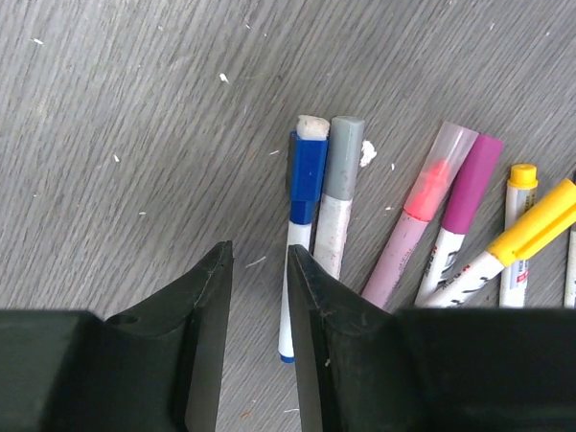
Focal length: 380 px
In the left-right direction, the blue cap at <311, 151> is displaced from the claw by 0.7 in right.
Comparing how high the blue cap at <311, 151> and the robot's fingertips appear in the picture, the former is higher.
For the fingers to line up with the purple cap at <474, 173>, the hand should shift 3.4 in right.
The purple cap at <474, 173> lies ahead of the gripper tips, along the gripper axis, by 0.9 in.
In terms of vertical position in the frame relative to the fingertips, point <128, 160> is further up.
